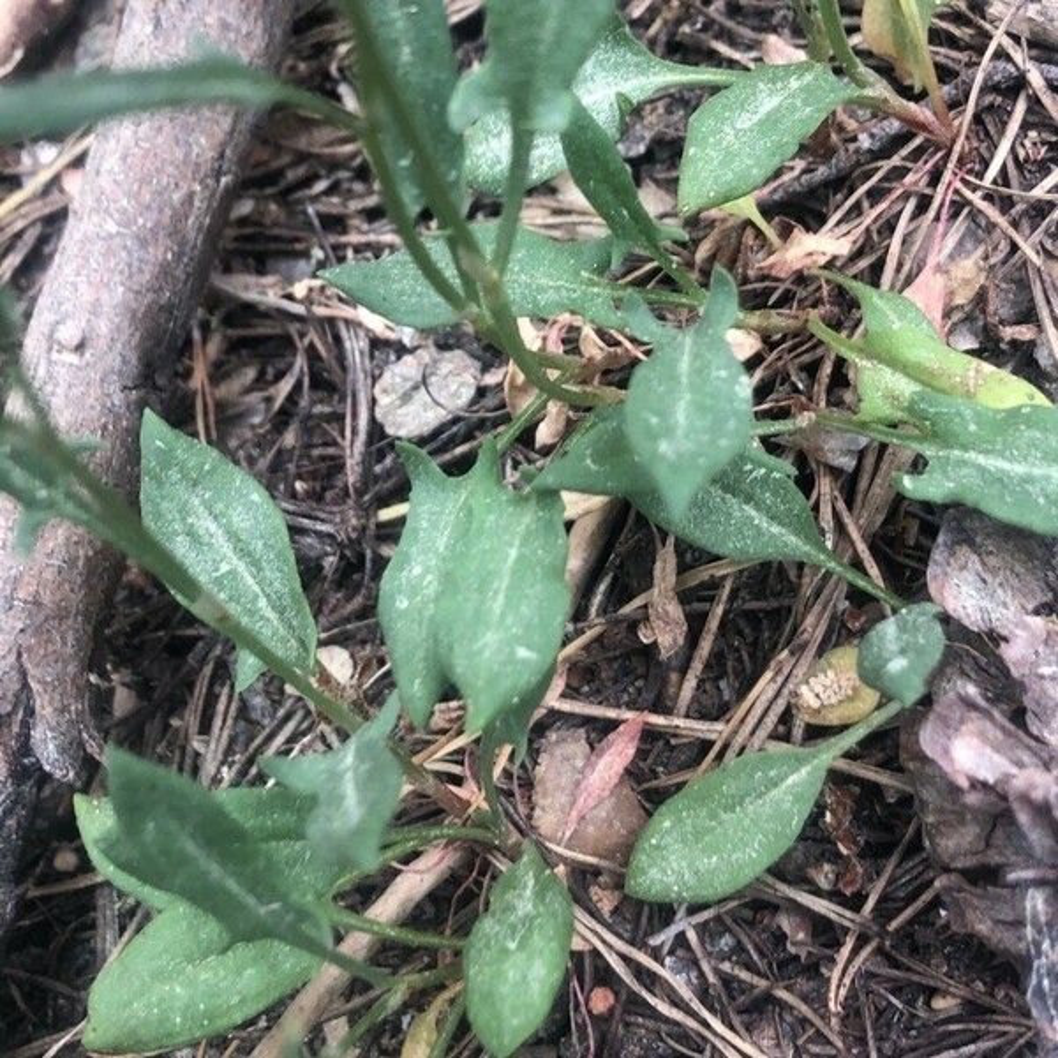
- For my depth test, please say which of the spot at (x=804, y=602) and the spot at (x=681, y=7) is the farther object.
- The spot at (x=681, y=7).
- Based on this photo, what's the distance between the spot at (x=30, y=573) and the spot at (x=681, y=7)? No need to be exact.
- 12 cm.
- I'd like to know the distance between the green leaf near (x=526, y=283) and the small rock fragment near (x=424, y=390). No need to be exact.
- 3 cm.
- Checking: how far is the spot at (x=965, y=871) from the spot at (x=804, y=602)? No need to be exact.
- 4 cm.
- Looking at this photo, what's the depth of the green leaf near (x=526, y=283)? No need to be exact.
- 24 cm.
- Depth to the spot at (x=965, y=871), please. No need to be exact.
- 22 cm.
- The small rock fragment near (x=424, y=390) is how far from the camera? No need to be exact.
- 27 cm.
